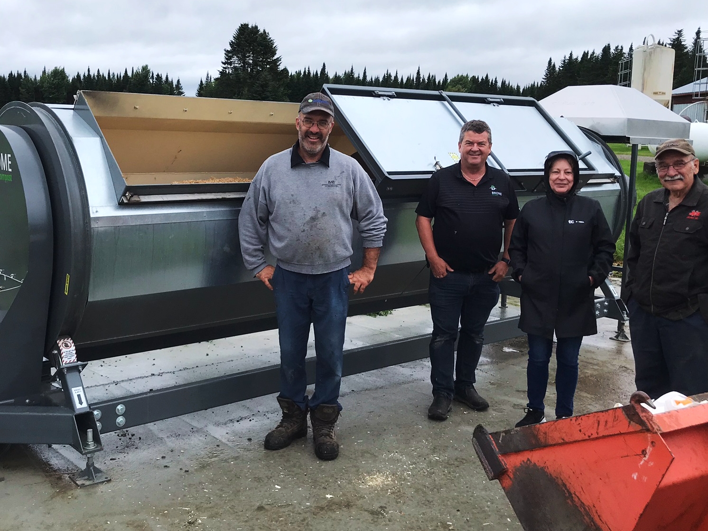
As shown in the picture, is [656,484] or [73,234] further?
[73,234]

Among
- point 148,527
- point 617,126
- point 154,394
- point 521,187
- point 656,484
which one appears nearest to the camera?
point 656,484

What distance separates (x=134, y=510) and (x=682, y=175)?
9.96 ft

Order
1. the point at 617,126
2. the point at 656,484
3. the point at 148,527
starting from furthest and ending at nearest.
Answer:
the point at 617,126
the point at 148,527
the point at 656,484

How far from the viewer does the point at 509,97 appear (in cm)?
583

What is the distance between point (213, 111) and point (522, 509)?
3031 mm

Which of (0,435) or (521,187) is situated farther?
(521,187)

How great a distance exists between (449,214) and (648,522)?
7.64 ft

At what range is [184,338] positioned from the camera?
4198 millimetres

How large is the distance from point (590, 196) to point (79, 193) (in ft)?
12.8

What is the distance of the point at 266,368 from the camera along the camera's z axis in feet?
13.6

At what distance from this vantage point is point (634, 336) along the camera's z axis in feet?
13.0

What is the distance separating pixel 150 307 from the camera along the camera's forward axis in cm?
360

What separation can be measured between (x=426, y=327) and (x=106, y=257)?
414cm

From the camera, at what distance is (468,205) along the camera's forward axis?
169 inches

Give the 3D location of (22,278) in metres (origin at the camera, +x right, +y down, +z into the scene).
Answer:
(-1.60, 0.06, 3.36)

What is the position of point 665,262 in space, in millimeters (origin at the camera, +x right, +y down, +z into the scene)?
(1536, -14, 3680)

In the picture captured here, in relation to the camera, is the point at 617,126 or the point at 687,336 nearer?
the point at 687,336

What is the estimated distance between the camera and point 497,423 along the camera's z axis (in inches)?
179

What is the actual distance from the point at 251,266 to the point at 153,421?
944 millimetres

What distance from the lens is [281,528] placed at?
3083 millimetres

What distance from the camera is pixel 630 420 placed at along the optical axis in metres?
2.26

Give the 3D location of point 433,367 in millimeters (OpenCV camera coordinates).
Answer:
(505, 649, 4621)
